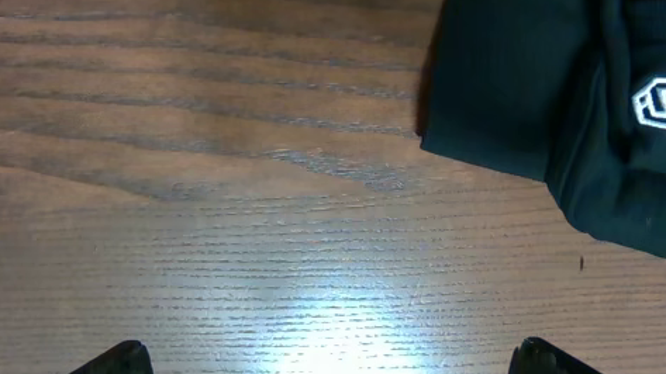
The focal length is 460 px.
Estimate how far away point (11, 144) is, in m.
0.176
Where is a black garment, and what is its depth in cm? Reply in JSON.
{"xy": [575, 24], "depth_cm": 17.3}
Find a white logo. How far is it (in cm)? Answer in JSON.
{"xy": [665, 100], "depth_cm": 14.9}
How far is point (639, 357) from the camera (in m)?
0.209
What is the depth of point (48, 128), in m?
0.176
